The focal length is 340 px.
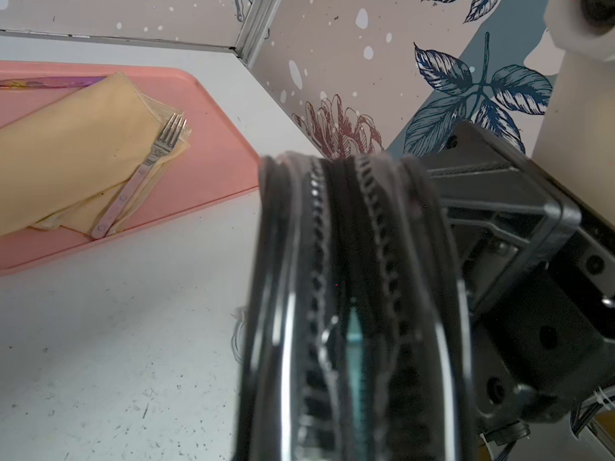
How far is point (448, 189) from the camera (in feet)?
0.349

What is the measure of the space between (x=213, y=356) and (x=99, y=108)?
1.119 ft

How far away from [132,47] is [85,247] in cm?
40.3

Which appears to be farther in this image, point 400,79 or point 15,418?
point 400,79

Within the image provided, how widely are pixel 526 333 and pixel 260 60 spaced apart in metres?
0.877

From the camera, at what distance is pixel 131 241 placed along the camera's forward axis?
413mm

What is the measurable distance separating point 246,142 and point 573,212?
21.76 inches

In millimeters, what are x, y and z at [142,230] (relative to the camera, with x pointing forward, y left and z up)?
(428, 191, 2)

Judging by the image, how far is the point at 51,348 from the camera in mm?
324

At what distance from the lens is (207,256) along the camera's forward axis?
0.451 m

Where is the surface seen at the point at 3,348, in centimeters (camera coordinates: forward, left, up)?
(30.9, 24.1, -8.7)

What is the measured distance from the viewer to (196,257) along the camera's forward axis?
44.3cm

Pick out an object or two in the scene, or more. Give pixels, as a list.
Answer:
- zipper (312, 276)

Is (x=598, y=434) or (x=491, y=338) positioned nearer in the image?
(x=491, y=338)

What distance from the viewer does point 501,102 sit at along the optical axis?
56.0 cm

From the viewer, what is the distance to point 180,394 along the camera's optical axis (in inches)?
13.85

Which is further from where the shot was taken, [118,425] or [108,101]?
[108,101]

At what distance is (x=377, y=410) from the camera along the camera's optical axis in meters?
0.065
